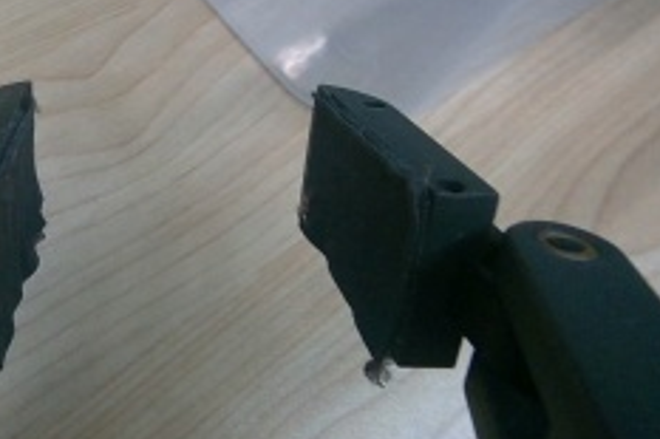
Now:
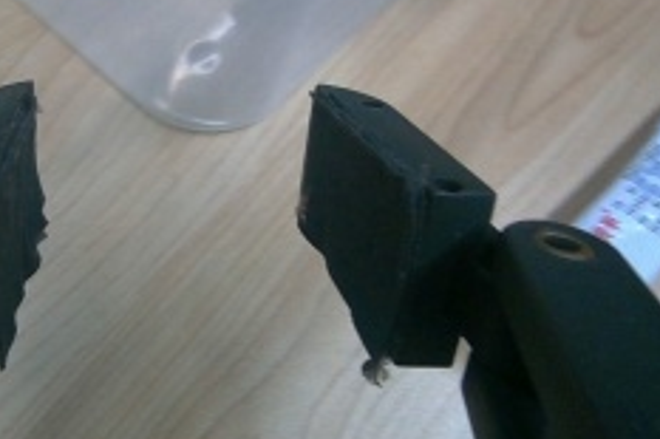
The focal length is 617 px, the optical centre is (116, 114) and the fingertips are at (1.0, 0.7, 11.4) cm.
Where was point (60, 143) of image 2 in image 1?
[190, 103]
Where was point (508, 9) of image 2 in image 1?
out of view
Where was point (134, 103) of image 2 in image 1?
[273, 77]
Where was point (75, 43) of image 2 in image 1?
[215, 6]
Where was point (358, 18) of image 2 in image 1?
[522, 36]
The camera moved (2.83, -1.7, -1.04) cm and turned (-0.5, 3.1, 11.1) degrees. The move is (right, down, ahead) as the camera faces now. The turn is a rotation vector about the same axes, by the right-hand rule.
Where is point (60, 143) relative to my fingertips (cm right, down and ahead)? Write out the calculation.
Same point in image 1: (190, 103)
Lens distortion: small
Corrected for the turn = (190, 103) rotated by (0.5, -3.1, -11.1) degrees = (153, 87)
Parallax in x = 153 - 60 = 93 px
Pixels from centre = 153 - 116 = 37 px
Depth = (focal length × move right - pixels from centre × move ahead) / parallax = (617 × 2.83 - 37 × (-1.04)) / 93 = (1746.11 - (-38.48)) / 93 = 1784.59 / 93 = 19.2 cm
Right of the camera = (x - centre x) × depth / focal length = (60 - 116) × 19.2 / 617 = -1.7 cm
Down from the camera = (y - centre y) × depth / focal length = (143 - 114) × 19.2 / 617 = 0.9 cm
From the fingertips = (right, down, depth) - fingertips = (-1.7, 0.9, 19.2) - (1.0, 0.7, 11.4) = (-2.7, 0.2, 7.8) cm
Between the fingers? no
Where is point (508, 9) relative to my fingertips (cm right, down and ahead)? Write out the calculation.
Same point in image 1: out of view, so can't triangulate
Depth by eye ≈ 21.2 cm
Right of the camera = (x - centre x) × depth / focal length = (508 - 116) × 21.2 / 617 = 13.5 cm
Down from the camera = (y - centre y) × depth / focal length = (9 - 114) × 21.2 / 617 = -3.6 cm
From the fingertips = (right, down, depth) - fingertips = (13.5, -3.6, 21.2) - (1.0, 0.7, 11.4) = (12.5, -4.3, 9.8) cm
Between the fingers? no
